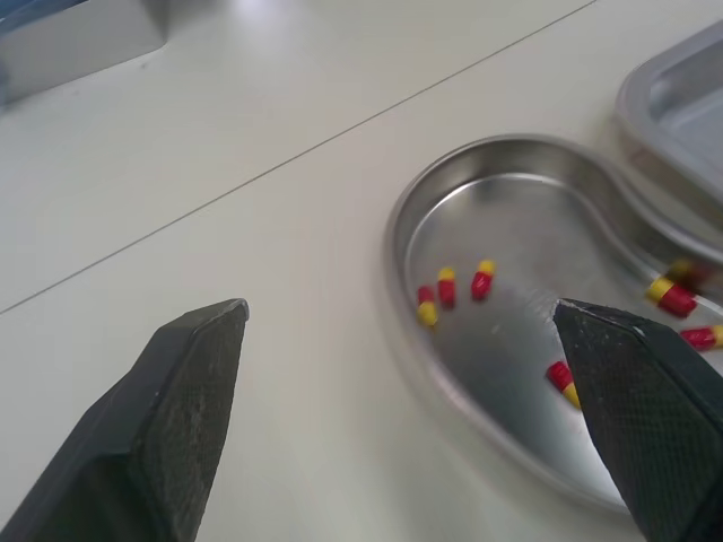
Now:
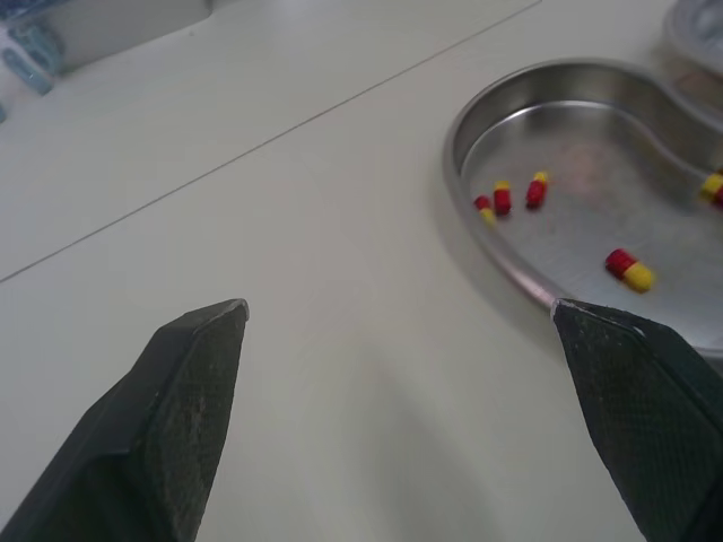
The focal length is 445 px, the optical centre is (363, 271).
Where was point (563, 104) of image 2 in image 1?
[514, 176]
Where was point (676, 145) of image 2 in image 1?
[625, 237]
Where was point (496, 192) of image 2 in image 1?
[440, 282]
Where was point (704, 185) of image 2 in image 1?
[650, 288]
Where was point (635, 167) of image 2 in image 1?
[585, 254]
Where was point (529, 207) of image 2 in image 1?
[473, 300]
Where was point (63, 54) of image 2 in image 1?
[7, 84]
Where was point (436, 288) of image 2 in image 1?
[372, 392]
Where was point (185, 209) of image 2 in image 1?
[125, 275]
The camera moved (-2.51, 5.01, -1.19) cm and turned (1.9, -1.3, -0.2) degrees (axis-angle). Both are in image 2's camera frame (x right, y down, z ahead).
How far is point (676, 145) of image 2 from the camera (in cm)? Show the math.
Match in image 1: (625, 237)
Lens distortion: small
With the camera's turn undone = (625, 237) rotated by (-1.9, 1.3, 0.2) degrees = (638, 252)
Parallax in y = 252 - 145 = 107 px
Pixels from centre = 252 - 271 = -19 px
Depth = (focal length × move down - pixels from centre × move ahead) / parallax = (445 × 5.01 - (-19) × (-1.19)) / 107 = (2229.45 - 22.61) / 107 = 2206.84 / 107 = 20.6 cm
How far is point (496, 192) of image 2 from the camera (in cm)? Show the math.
Match in image 1: (440, 282)
Lens distortion: small
With the camera's turn undone = (440, 282) rotated by (-1.9, 1.3, 0.2) degrees = (450, 297)
Parallax in y = 297 - 192 = 105 px
Pixels from centre = 297 - 271 = 26 px
Depth = (focal length × move down - pixels from centre × move ahead) / parallax = (445 × 5.01 - 26 × (-1.19)) / 105 = (2229.45 - (-30.94)) / 105 = 2260.39 / 105 = 21.5 cm
